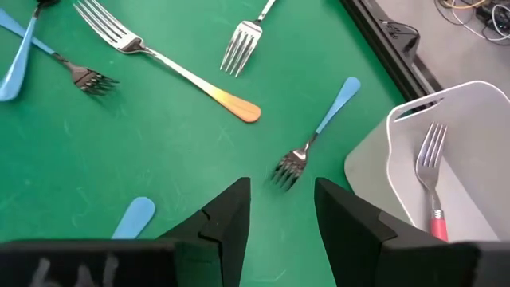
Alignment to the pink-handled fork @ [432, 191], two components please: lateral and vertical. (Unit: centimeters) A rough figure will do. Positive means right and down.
(17, 8)
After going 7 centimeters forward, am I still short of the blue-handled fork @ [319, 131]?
yes
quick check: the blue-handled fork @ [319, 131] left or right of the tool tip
right
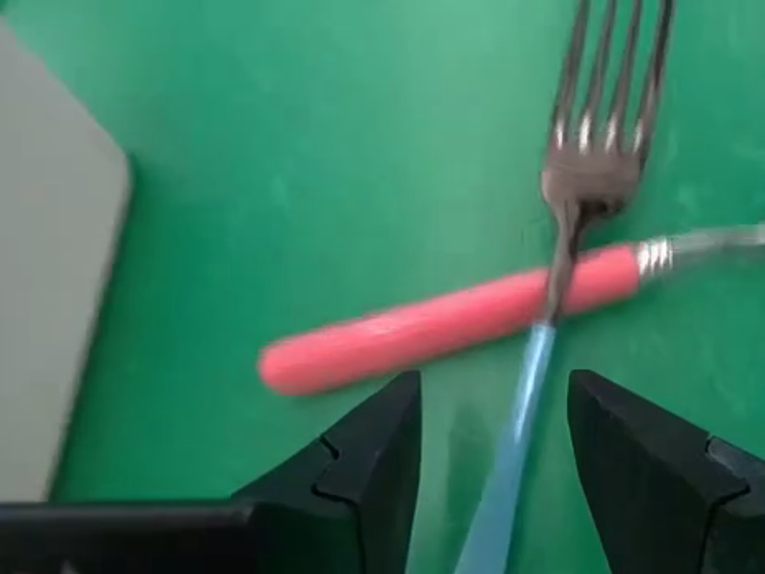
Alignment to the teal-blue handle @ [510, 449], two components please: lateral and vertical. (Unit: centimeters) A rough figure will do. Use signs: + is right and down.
(1, 2)
